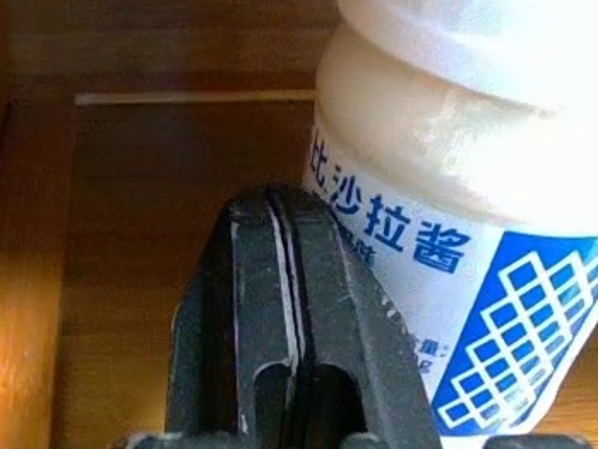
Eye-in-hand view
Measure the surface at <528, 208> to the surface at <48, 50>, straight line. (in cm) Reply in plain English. Straight-line distance, the surface at <528, 208> to the surface at <48, 50>: 21.2 cm.
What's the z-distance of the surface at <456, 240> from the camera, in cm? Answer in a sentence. By my estimate, the surface at <456, 240> is 9.3 cm from the camera.
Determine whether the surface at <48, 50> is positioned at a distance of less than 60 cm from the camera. Yes.
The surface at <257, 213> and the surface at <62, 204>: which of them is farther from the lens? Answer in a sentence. Checking the surface at <257, 213> against the surface at <62, 204>, the farther from the camera turns out to be the surface at <62, 204>.
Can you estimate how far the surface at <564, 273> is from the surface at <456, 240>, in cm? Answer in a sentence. A string stretched from the surface at <456, 240> to the surface at <564, 273> would measure 1.8 cm.
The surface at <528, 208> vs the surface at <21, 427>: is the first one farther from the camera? No.
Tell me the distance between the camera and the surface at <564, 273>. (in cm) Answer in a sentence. The distance from the camera to the surface at <564, 273> comes out to 9.9 cm.
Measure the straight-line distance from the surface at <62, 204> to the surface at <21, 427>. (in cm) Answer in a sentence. A string stretched from the surface at <62, 204> to the surface at <21, 427> would measure 7.8 cm.
